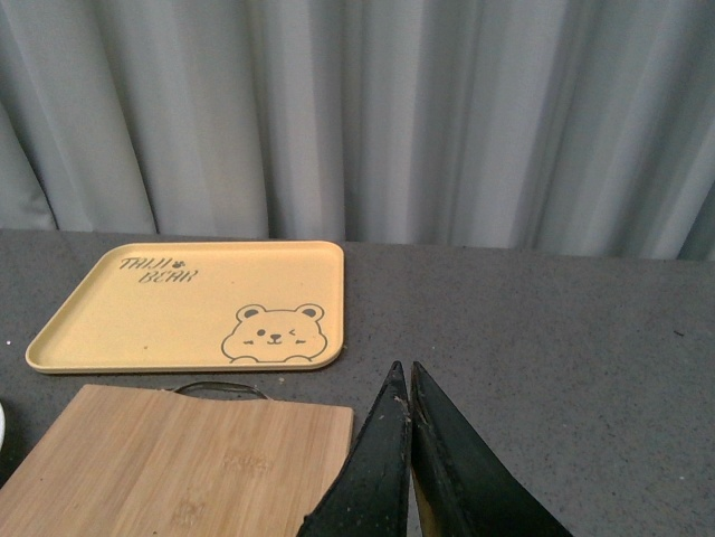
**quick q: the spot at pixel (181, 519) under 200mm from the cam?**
no

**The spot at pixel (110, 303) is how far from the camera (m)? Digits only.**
0.517

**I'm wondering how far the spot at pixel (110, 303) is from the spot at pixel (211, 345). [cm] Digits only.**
15.6

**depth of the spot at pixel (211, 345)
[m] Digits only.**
0.458

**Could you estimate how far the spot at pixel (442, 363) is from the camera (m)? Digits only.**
0.439

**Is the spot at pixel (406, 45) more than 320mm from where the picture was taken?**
yes

